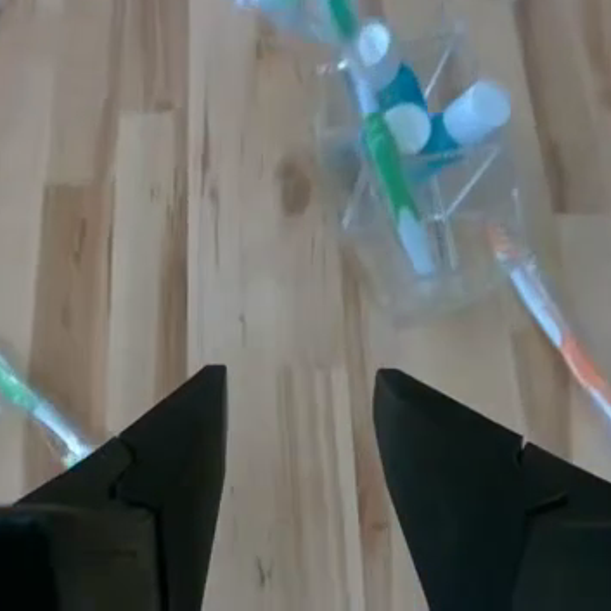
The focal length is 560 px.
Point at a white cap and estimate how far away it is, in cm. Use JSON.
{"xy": [476, 115], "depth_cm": 24.5}
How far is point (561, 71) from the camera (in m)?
0.37
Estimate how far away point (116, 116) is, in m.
0.36
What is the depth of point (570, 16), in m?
0.38
